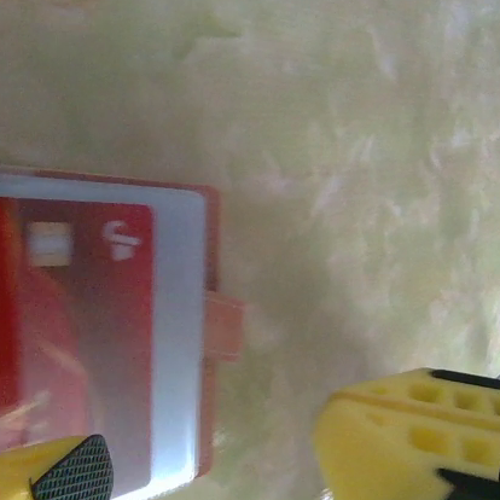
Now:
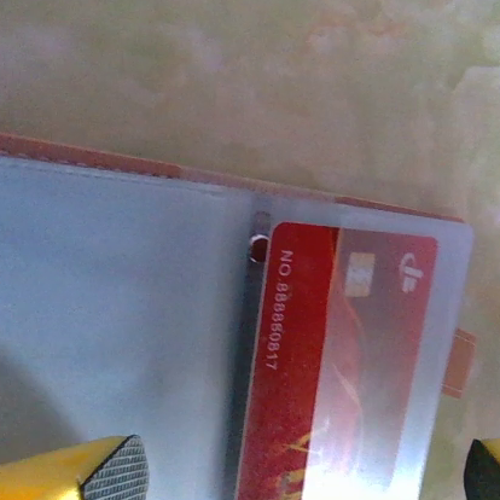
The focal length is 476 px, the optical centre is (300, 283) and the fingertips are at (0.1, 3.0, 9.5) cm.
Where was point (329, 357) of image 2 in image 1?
[26, 329]
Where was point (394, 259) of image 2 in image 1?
[95, 227]
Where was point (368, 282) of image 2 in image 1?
[65, 251]
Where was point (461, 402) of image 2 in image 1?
[259, 367]
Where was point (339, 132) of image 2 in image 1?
[31, 105]
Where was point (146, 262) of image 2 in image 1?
out of view
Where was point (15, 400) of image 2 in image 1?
out of view
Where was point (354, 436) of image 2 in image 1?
[86, 407]
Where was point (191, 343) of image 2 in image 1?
out of view
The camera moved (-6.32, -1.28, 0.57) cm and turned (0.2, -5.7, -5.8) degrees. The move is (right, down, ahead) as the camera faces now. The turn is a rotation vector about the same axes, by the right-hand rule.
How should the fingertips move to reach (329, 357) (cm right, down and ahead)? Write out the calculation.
Same point in image 1: (26, 329)
Lens distortion: small
Corrected for the turn = (26, 329) rotated by (-0.2, 5.7, 5.8) degrees = (83, 304)
Parallax in x = 83 − 329 = -246 px
Pixels from centre = 83 − 300 = -217 px
Depth = (focal length × move right − pixels from centre × move ahead) ÷ parallax = (476 × (-6.32) − (-217) × 0.57) ÷ (-246) = (-3008.32 − (-123.69)) ÷ (-246) = -2884.63 ÷ (-246) = 11.7 cm
Right of the camera = (x − centre x) × depth ÷ focal length = (329 − 300) × 11.7 ÷ 476 = 0.7 cm
Down from the camera = (y − centre y) × depth ÷ focal length = (357 − 283) × 11.7 ÷ 476 = 1.8 cm
From the fingertips = (right, down, depth) − fingertips = (0.7, 1.8, 11.7) − (0.1, 3.0, 9.5) = (0.6, -1.2, 2.2) cm
Would the fingertips close on that exact spot? no
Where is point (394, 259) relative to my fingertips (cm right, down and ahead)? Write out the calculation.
Same point in image 1: (95, 227)
Lens distortion: small
Corrected for the turn = (95, 227) rotated by (-0.2, 5.7, 5.8) degrees = (155, 213)
Parallax in x = 155 − 394 = -239 px
Pixels from centre = 155 − 300 = -145 px
Depth = (focal length × move right − pixels from centre × move ahead) ÷ parallax = (476 × (-6.32) − (-145) × 0.57) ÷ (-239) = (-3008.32 − (-82.65)) ÷ (-239) = -2925.67 ÷ (-239) = 12.2 cm
Right of the camera = (x − centre x) × depth ÷ focal length = (394 − 300) × 12.2 ÷ 476 = 2.4 cm
Down from the camera = (y − centre y) × depth ÷ focal length = (259 − 283) × 12.2 ÷ 476 = -0.6 cm
From the fingertips = (right, down, depth) − fingertips = (2.4, -0.6, 12.2) − (0.1, 3.0, 9.5) = (2.3, -3.6, 2.7) cm
Would the fingertips close on that exact spot? no
